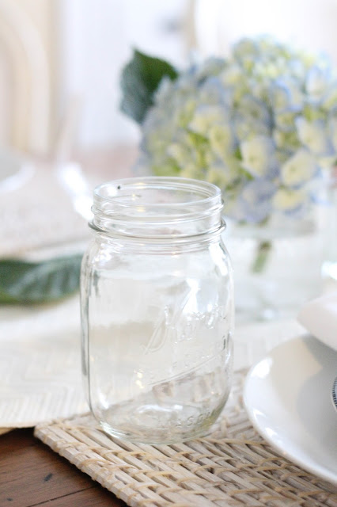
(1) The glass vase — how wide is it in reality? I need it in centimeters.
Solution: Somewhere near 8.3 centimetres.
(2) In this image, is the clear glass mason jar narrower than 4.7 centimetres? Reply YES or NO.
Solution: NO
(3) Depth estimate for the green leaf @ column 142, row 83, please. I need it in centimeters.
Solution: 78.7 centimetres from the camera.
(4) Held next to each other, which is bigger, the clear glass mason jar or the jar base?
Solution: It'd be the clear glass mason jar.
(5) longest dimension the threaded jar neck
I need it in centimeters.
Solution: Best guess, 6.9 centimetres.
